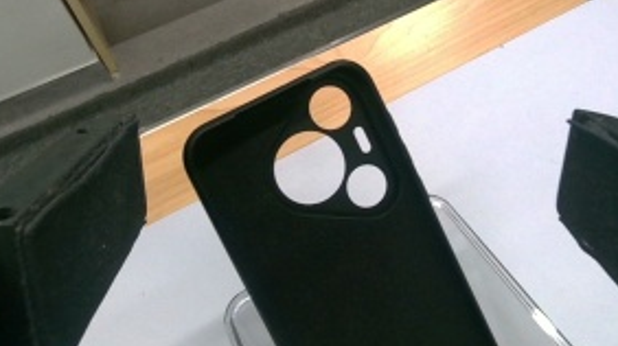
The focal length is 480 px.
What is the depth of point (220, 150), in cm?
17.6
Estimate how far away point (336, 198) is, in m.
0.190
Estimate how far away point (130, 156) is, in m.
0.087
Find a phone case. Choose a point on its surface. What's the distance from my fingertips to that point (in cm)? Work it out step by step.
Where the fingertips would meet: pixel (342, 136), depth ≈ 11.4 cm
Phone case: pixel (342, 257), depth ≈ 18.8 cm
Ahead = object depth − fingertip depth = 18.8 − 11.4 = 7.4 cm
Right of the fingertips ≈ 0.7 cm
Down from the fingertips ≈ 5.3 cm
Distance = √(ahead² + right² + down²) = √(7.4² + 0.7² + 5.3²) = 9.1 cm
